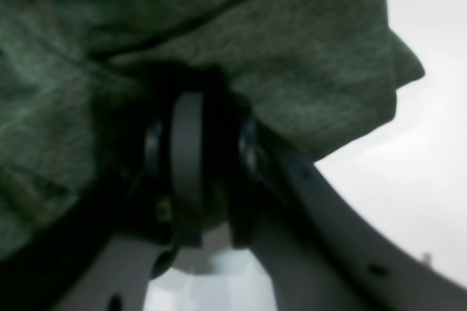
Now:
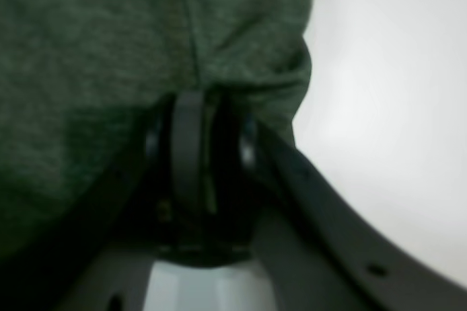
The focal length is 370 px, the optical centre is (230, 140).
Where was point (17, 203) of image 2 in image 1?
hidden
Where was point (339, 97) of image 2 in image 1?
[345, 183]
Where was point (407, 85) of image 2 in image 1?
[410, 178]
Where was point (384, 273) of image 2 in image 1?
on the gripper
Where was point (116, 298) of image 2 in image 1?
on the gripper
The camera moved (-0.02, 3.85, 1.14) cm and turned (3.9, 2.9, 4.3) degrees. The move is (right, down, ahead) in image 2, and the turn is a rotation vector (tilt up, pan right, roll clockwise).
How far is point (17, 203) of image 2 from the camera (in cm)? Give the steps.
Same point in image 1: hidden, so can't triangulate
Depth by eye ≈ 12.5 cm
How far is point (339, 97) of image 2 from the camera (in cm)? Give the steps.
Same point in image 1: (345, 183)
Lens distortion: small
Corrected for the turn = (345, 183) rotated by (-3.9, -2.9, -4.3) degrees = (330, 200)
Parallax in y = 200 - 97 = 103 px
Pixels from centre = 200 - 140 = 60 px
Depth = (focal length · move down - pixels from centre · move ahead) / parallax = (370 · 3.85 - 60 · 1.14) / 103 = (1424.5 - 68.4) / 103 = 1356.1 / 103 = 13.2 cm
